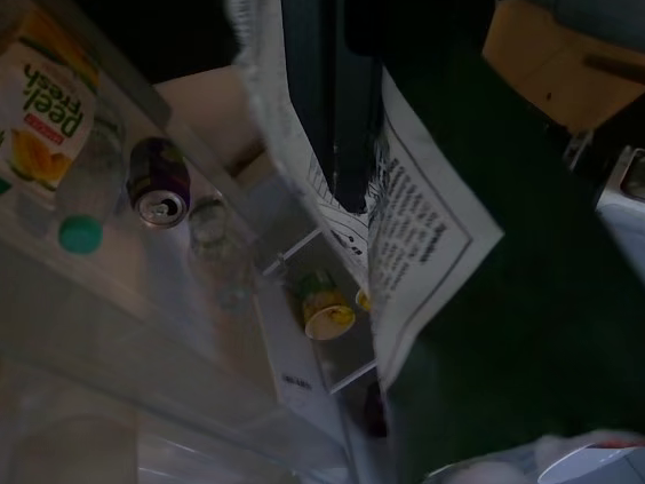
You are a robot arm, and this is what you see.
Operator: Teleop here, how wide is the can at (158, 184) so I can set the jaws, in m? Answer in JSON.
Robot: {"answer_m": 0.064}
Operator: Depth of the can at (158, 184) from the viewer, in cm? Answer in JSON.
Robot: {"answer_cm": 46.0}
